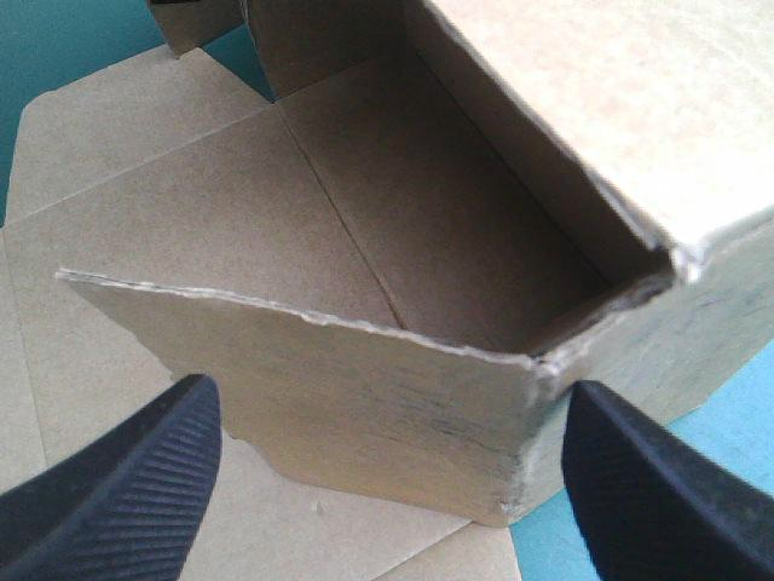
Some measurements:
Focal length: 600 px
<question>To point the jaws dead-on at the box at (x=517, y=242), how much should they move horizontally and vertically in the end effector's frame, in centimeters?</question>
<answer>Right 6.6 cm / down 2.6 cm.</answer>
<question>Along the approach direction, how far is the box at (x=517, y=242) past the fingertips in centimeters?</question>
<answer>Approximately 18.9 cm.</answer>
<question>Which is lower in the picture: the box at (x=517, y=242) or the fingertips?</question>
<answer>The fingertips.</answer>
